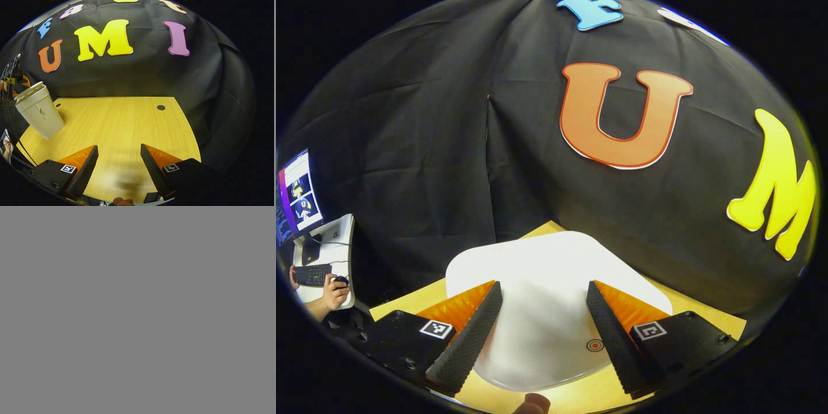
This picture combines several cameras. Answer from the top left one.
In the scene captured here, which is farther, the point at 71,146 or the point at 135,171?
the point at 71,146

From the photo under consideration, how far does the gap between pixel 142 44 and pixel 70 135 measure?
2.280 feet

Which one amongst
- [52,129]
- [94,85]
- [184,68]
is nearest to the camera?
[52,129]

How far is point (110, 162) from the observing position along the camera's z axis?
270 millimetres

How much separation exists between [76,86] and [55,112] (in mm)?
330

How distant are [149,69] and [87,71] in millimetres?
409

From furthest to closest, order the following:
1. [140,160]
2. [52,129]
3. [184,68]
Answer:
[184,68] > [52,129] > [140,160]

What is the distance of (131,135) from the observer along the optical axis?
39.7cm

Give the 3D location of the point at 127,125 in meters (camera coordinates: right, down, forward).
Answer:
(-0.045, 0.128, 0.452)

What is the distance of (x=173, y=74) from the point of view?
54.6 centimetres

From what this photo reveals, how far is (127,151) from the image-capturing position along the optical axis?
1.060ft

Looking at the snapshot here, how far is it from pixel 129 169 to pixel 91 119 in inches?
14.64

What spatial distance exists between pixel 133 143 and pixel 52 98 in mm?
931

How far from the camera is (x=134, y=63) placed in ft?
1.656

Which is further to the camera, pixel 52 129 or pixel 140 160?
pixel 52 129

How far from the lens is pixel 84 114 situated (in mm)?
511

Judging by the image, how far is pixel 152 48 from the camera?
0.441 meters

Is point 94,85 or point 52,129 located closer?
point 52,129

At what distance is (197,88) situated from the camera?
0.586 metres

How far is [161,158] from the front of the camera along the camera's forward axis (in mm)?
99

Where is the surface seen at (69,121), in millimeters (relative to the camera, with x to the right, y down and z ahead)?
(-416, 129, 447)

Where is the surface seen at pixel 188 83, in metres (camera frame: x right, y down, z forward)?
(0.374, -0.162, 0.574)

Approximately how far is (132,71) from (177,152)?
550 millimetres
